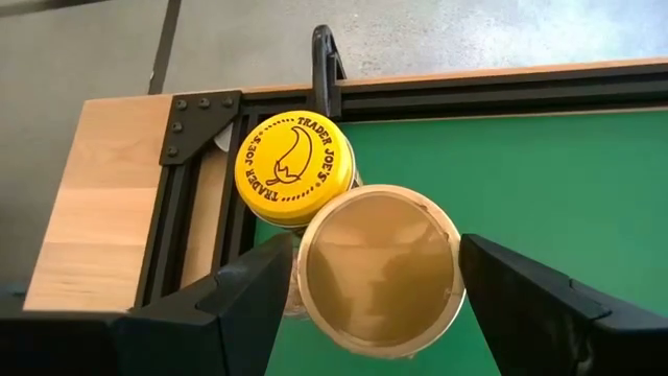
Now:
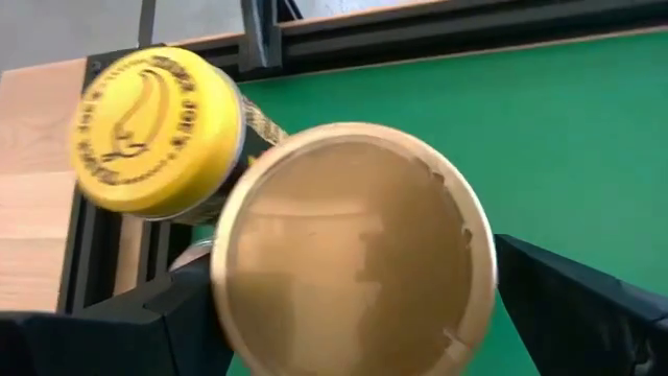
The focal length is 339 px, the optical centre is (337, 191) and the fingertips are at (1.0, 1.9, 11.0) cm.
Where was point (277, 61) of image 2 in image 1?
[337, 112]
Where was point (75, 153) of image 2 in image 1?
[245, 177]
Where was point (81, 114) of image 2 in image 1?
[247, 151]
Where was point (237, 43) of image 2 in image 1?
[304, 95]
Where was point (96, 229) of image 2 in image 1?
[172, 239]
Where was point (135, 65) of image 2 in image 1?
[284, 122]
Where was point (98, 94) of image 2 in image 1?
[259, 139]
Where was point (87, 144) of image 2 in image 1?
[251, 172]
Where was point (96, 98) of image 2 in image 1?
[257, 142]
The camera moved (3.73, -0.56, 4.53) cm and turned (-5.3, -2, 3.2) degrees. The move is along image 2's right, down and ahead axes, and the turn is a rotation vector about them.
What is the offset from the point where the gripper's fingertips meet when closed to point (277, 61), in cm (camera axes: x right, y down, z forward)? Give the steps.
In image 1: (337, 112)
Lens distortion: small
Without the rotation = (337, 112) rotated by (5.3, 2, -3.2) degrees = (344, 78)
Parallax in x = 344 - 277 = 67 px
Pixels from centre = 344 - 337 = 7 px
Depth = (focal length · move right - pixels from centre · move ahead) / parallax = (339 · 3.73 - 7 · 4.53) / 67 = (1264.47 - 31.71) / 67 = 1232.76 / 67 = 18.4 cm
Right of the camera = (x - centre x) · depth / focal length = (277 - 337) · 18.4 / 339 = -3.3 cm
Down from the camera = (y - centre y) · depth / focal length = (61 - 191) · 18.4 / 339 = -7.1 cm
From the fingertips = (right, down, depth) - fingertips = (-3.3, -7.1, 18.4) - (1.0, 1.9, 11.0) = (-4.3, -9.0, 7.4) cm
Between the fingers? no
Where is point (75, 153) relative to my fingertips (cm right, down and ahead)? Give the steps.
In image 1: (245, 177)
Lens distortion: small
Without the rotation = (245, 177) rotated by (5.3, 2, -3.2) degrees = (255, 151)
Parallax in x = 255 - 75 = 180 px
Pixels from centre = 255 - 337 = -82 px
Depth = (focal length · move right - pixels from centre · move ahead) / parallax = (339 · 3.73 - (-82) · 4.53) / 180 = (1264.47 - (-371.46)) / 180 = 1635.93 / 180 = 9.1 cm
Right of the camera = (x - centre x) · depth / focal length = (75 - 337) · 9.1 / 339 = -7.0 cm
Down from the camera = (y - centre y) · depth / focal length = (153 - 191) · 9.1 / 339 = -1.0 cm
From the fingertips = (right, down, depth) - fingertips = (-7.0, -1.0, 9.1) - (1.0, 1.9, 11.0) = (-8.0, -2.9, -1.9) cm
Between the fingers? no
